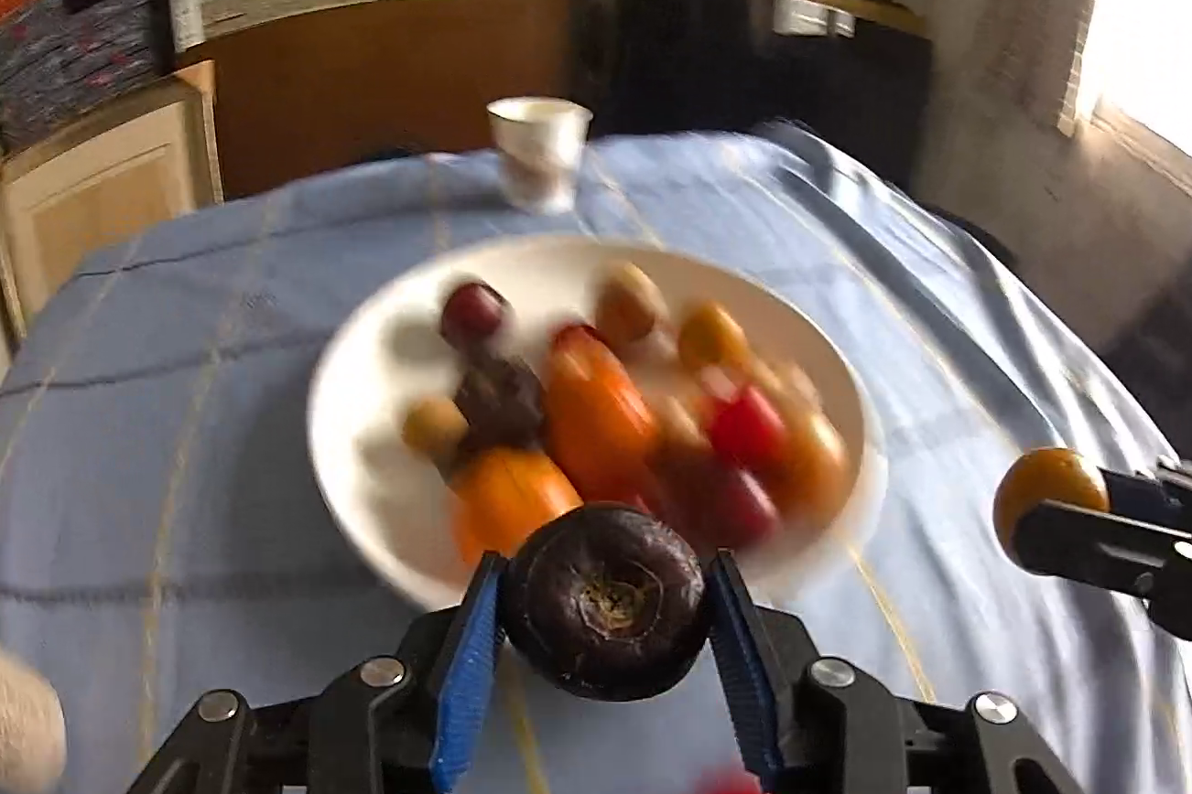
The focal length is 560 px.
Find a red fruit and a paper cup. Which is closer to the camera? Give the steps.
Red fruit: at (748, 430), depth ≈ 19.7 cm
Paper cup: at (539, 136), depth ≈ 38.4 cm
Depths: 19.7 < 38.4
Closer to the camera: red fruit
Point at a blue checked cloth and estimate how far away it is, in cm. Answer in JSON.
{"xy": [147, 541], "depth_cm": 20.0}
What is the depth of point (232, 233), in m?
0.401
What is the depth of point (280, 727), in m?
0.066
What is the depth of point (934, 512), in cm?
25.3
